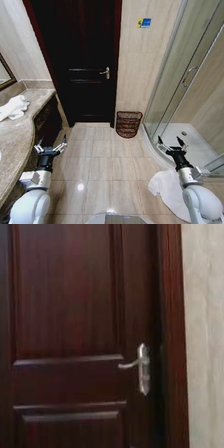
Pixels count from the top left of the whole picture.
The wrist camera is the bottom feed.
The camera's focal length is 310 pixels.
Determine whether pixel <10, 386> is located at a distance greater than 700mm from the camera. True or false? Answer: true
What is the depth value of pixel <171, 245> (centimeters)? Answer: 118.3
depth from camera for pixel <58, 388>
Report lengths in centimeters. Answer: 121.4
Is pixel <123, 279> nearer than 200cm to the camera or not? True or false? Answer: true
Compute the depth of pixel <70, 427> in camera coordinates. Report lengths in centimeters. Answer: 121.6
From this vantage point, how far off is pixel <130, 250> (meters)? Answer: 1.276
